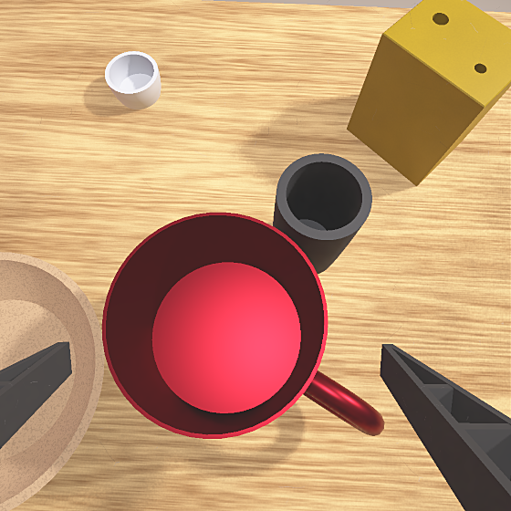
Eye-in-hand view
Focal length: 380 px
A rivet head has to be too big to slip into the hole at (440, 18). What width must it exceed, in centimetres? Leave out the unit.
0.8

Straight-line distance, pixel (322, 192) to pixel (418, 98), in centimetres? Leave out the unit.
6.8

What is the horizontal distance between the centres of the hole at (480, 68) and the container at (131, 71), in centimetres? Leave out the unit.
19.4

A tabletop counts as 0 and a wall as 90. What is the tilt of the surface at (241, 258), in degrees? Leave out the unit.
87

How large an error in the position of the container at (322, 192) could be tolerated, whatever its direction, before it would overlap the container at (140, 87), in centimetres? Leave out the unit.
12.1

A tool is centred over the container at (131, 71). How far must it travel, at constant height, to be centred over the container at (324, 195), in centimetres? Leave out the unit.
15.9

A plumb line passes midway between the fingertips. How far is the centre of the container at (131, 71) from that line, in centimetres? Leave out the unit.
19.7

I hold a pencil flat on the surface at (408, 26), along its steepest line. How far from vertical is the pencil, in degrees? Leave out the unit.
90

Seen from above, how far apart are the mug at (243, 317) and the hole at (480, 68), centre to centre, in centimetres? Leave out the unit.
16.8

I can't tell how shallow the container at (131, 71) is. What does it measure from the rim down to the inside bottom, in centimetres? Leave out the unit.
1.5

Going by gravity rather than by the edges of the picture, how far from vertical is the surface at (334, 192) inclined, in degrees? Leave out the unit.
1

